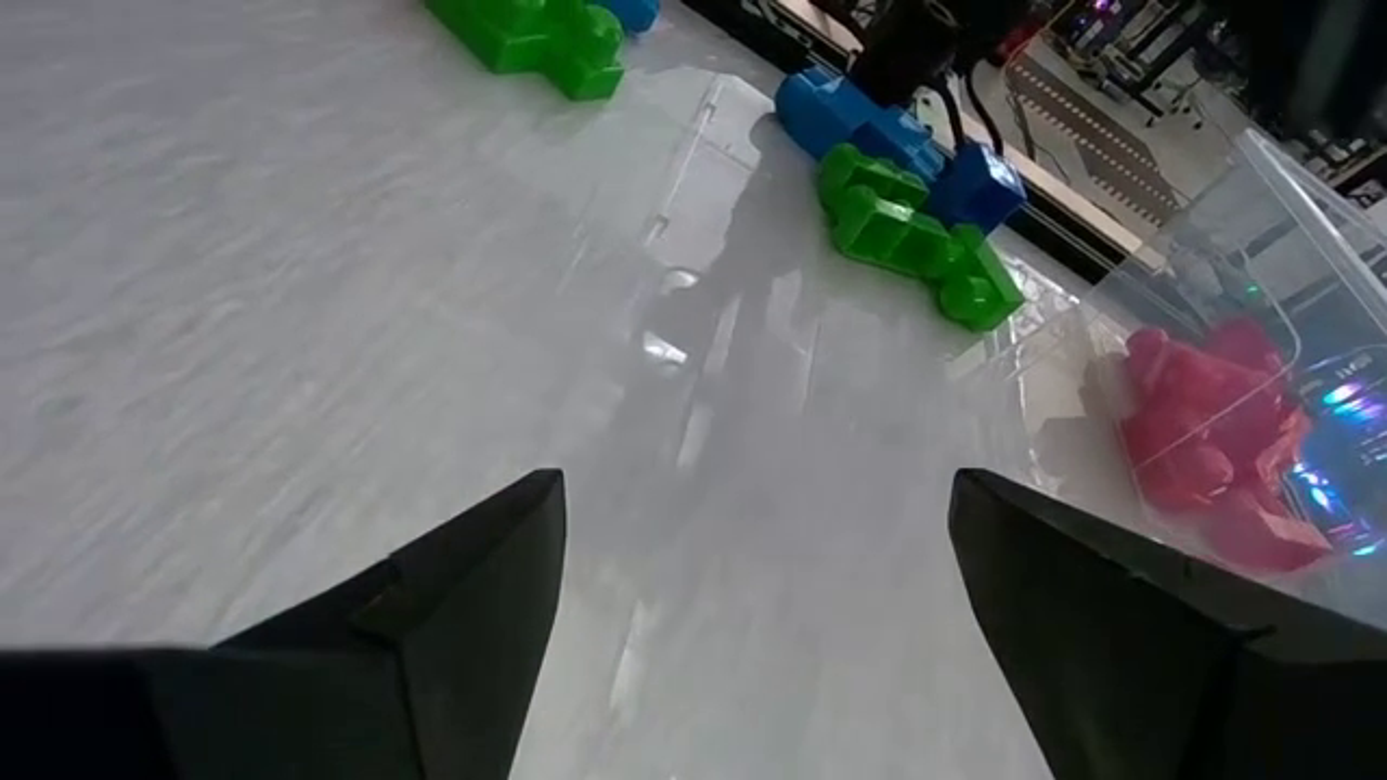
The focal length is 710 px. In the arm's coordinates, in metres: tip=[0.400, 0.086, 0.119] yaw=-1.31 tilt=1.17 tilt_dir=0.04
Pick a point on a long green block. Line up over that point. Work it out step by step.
Long green block: at (551, 40)
Spot straight below the gripper: (519, 735)
Offset right in the image ≈ -0.053 m, ignoring height (the point only appears right of the landing spot because of the viewpoint)
Offset up in the image ≈ 0.331 m
Image right, in the arm's axes = (cos(yaw), sin(yaw)) = (cos(-1.31), sin(-1.31)) = (0.258, -0.966)
Image up, in the arm's axes = (-sin(yaw), cos(yaw)) = (0.966, 0.258)
Move = offset right × image right + offset up × image up = -0.053 × (0.258, -0.966) + 0.331 × (0.966, 0.258) = (0.306, 0.137) m
Goal = tip + move = (0.400, 0.086) + (0.306, 0.137) = (0.706, 0.223) m
Length of the move = √(0.306² + 0.137²) = 0.335 m
Lined up to begin with (within 0.02 m)? 0.335 ≥ 0.02, so no
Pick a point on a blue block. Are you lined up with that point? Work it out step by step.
Blue block: at (980, 191)
Spot straight below the gripper: (519, 735)
Offset right in the image ≈ 0.220 m
Offset up in the image ≈ 0.338 m
Image right, in the arm's axes = (cos(yaw), sin(yaw)) = (cos(-1.31), sin(-1.31)) = (0.258, -0.966)
Image up, in the arm's axes = (-sin(yaw), cos(yaw)) = (0.966, 0.258)
Move = offset right × image right + offset up × image up = 0.220 × (0.258, -0.966) + 0.338 × (0.966, 0.258) = (0.383, -0.125) m
Goal = tip + move = (0.400, 0.086) + (0.383, -0.125) = (0.783, -0.039) m
Length of the move = √(0.383² + (-0.125)²) = 0.403 m
Lined up (within 0.02 m)? 0.403 ≥ 0.02, so no
